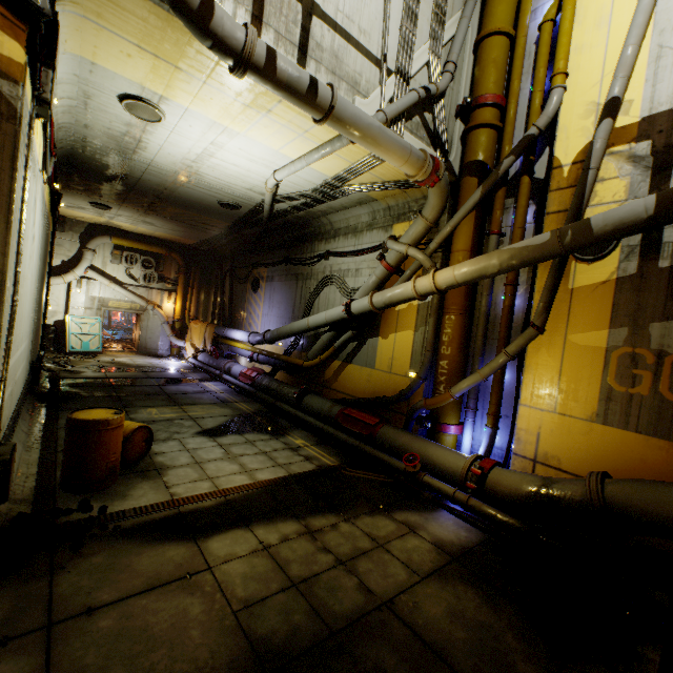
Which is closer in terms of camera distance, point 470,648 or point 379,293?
point 470,648

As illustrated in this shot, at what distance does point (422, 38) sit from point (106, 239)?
59.8 ft

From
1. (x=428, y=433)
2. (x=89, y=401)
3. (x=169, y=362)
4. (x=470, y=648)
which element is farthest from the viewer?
(x=169, y=362)

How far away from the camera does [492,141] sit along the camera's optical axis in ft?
26.6

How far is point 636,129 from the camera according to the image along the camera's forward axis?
600 cm

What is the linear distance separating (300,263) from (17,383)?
9919 mm

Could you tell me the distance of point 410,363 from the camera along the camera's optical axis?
30.9ft

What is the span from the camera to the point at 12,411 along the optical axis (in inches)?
224

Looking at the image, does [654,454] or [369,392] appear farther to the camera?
[369,392]

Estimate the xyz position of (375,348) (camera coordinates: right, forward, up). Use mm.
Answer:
(1230, 10500, -377)

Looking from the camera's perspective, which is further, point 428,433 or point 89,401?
point 89,401

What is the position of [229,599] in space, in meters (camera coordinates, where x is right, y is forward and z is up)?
(-1.17, 3.69, -2.89)

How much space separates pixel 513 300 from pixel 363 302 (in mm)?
3692

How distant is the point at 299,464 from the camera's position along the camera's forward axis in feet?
24.5

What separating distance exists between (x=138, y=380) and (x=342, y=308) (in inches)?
369

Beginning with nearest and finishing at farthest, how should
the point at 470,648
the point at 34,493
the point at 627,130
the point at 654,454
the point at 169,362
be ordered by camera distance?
the point at 470,648 < the point at 34,493 < the point at 654,454 < the point at 627,130 < the point at 169,362

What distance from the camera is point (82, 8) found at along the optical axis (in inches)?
188

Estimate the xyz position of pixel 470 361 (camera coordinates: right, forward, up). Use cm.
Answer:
(341, 855, -63)

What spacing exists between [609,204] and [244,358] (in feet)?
51.3

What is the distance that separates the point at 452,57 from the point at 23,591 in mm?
11616

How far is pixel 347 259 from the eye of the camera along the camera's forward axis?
1190 centimetres

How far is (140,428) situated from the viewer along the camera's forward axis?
6.48 metres

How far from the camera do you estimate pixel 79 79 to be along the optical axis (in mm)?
6352
